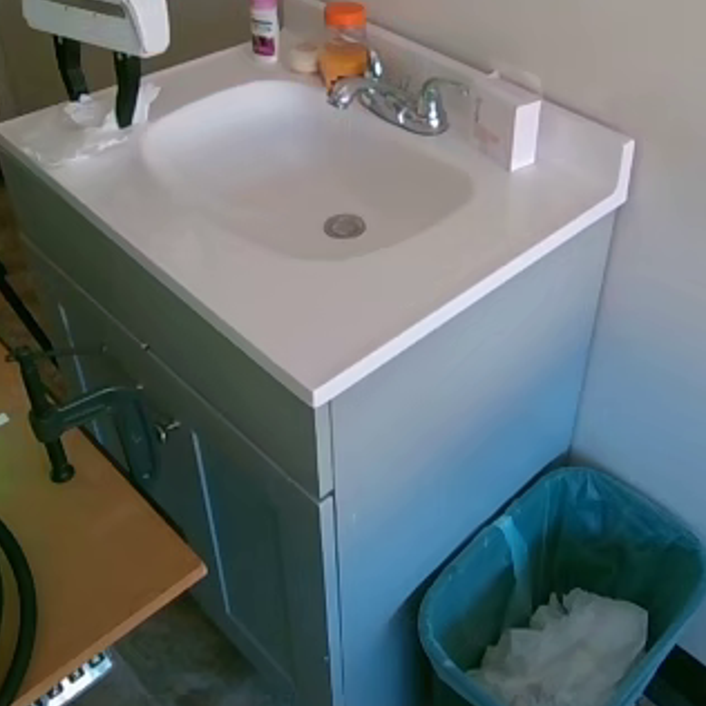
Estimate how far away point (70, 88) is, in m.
1.054
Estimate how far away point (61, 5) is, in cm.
99.6
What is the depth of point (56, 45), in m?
1.037
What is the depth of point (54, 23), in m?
1.013
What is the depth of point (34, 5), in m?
1.019
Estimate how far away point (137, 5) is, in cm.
93.4
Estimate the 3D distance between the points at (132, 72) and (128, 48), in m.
0.040
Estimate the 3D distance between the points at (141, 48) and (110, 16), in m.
0.052
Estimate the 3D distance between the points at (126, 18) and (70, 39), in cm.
12.4
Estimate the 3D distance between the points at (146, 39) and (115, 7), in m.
0.051
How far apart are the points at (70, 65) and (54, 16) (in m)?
0.061
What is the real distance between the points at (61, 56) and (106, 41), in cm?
9.6
